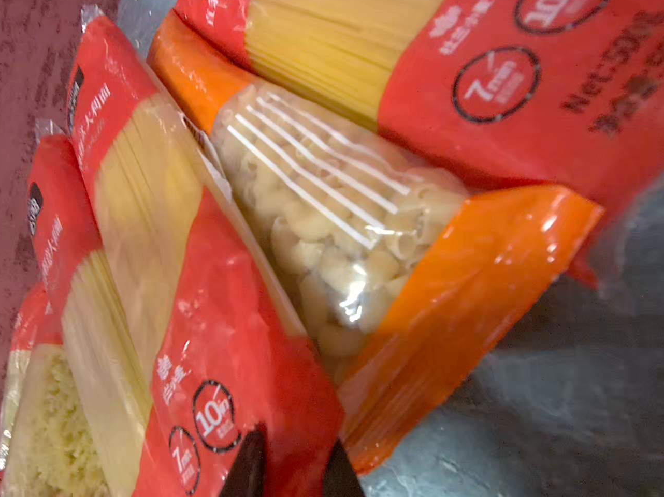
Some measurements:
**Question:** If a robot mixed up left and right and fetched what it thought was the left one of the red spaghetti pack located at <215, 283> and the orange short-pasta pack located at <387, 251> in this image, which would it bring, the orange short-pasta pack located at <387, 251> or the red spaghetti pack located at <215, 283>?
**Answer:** The orange short-pasta pack.

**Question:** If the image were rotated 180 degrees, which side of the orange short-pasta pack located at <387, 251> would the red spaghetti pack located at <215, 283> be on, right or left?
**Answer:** Right.

